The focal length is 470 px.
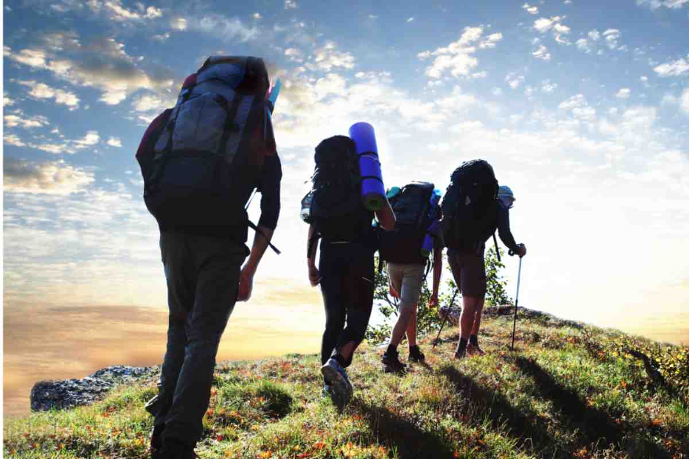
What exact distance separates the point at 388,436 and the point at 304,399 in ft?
9.51

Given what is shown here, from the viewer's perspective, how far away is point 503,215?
8539 millimetres

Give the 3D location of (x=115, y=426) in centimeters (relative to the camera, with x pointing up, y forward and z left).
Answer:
(-201, 480, 234)

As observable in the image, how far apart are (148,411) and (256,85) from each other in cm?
275

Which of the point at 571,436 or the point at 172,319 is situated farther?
the point at 571,436

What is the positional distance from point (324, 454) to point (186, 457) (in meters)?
1.11

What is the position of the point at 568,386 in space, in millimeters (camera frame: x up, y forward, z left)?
(-2195, 6543, -3114)

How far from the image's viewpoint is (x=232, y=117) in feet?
11.5

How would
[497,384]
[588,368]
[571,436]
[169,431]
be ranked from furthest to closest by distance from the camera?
[588,368] > [497,384] > [571,436] > [169,431]

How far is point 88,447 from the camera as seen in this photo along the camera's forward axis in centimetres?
430

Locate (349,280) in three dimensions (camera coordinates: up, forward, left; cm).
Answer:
(-59, 539, -6)

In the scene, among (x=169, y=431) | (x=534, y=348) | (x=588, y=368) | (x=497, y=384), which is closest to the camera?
(x=169, y=431)

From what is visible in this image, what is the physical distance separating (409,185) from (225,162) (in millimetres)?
4500

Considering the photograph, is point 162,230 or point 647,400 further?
point 647,400

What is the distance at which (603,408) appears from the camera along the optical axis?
6.05 m

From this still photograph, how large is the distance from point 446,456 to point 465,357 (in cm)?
414

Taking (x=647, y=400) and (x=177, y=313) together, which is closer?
(x=177, y=313)

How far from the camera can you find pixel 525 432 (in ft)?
15.9

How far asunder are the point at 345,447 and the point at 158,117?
3140 millimetres

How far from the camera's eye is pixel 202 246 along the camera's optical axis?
3.45 meters

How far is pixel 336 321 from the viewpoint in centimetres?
548

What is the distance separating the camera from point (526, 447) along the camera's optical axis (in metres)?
4.56

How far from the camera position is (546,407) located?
18.8 ft
